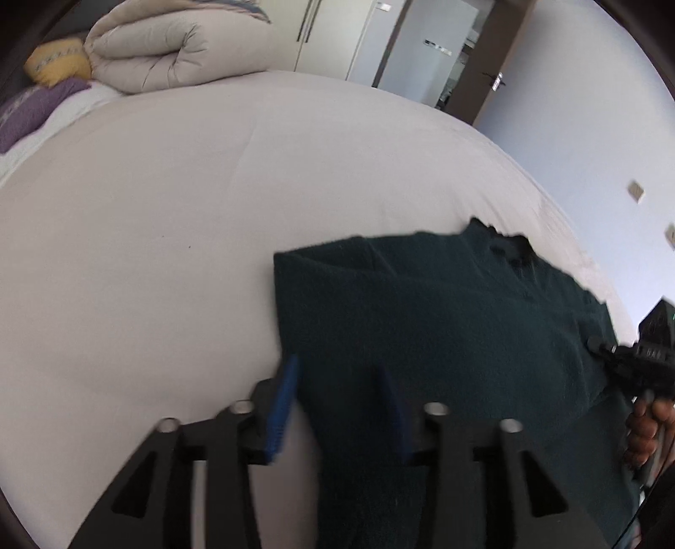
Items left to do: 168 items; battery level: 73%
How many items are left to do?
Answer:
168 items
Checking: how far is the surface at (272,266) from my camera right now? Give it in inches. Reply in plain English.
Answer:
Along the camera's viewing axis, the surface at (272,266) is 6.5 inches out.
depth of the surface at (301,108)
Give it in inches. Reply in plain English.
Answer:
The camera sees the surface at (301,108) at a depth of 16.4 inches.
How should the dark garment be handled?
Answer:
Grip it gently by its edges and move slowly so it doesn't bunch up or stretch.
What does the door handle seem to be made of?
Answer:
It seems to be made of shiny metal.
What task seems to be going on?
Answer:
Two grippers seem to be being used to fold a piece of clothing on a bed.
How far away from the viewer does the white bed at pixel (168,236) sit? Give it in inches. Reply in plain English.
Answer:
Measured from the camera, the white bed at pixel (168,236) is 6.2 inches away.
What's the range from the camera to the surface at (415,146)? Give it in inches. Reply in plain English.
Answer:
The surface at (415,146) has a depth from the camera of 16.2 inches.
